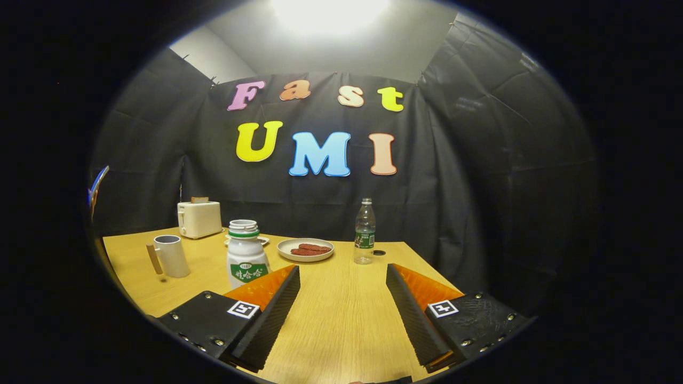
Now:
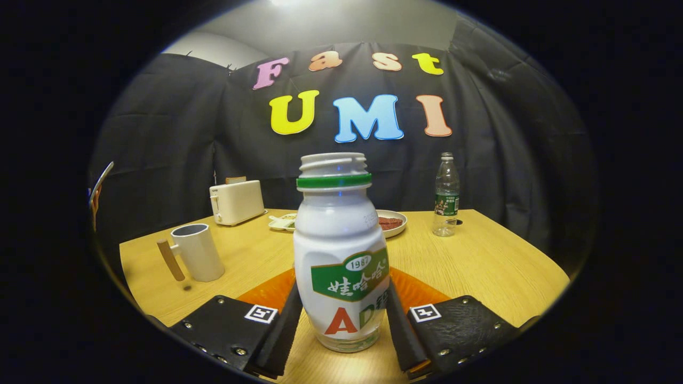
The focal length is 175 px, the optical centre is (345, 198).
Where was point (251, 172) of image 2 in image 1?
[213, 191]
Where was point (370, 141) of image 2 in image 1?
[319, 176]
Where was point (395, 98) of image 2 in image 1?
[348, 136]
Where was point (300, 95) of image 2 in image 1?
[265, 124]
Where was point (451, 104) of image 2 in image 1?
[401, 143]
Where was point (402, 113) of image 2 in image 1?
[352, 151]
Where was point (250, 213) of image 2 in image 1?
[210, 230]
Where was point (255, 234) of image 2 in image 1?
[213, 248]
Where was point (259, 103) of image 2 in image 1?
[229, 125]
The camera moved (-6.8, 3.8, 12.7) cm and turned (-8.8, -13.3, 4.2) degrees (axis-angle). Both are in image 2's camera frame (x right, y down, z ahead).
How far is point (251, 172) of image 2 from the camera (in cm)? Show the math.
Match in image 1: (213, 191)
Lens distortion: too large to triangulate
Depth: about 106.9 cm
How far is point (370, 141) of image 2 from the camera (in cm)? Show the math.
Match in image 1: (319, 176)
Lens distortion: too large to triangulate
Depth: about 87.3 cm
